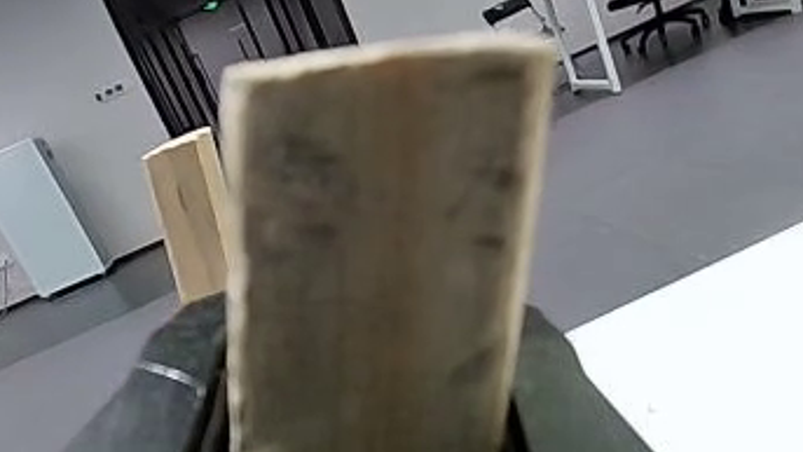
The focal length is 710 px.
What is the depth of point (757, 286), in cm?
44.3
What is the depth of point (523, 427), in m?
0.064
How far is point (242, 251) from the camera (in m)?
0.059
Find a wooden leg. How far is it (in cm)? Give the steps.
Pixel: (382, 162)
Edges: (232, 407), (506, 407)
Apparent size = 506 − 232 = 274 px
Real size ≈ 2.4 cm
Distance from the camera = focal length × real size ÷ apparent size = 710 × 2.4 ÷ 274 = 6.2 cm
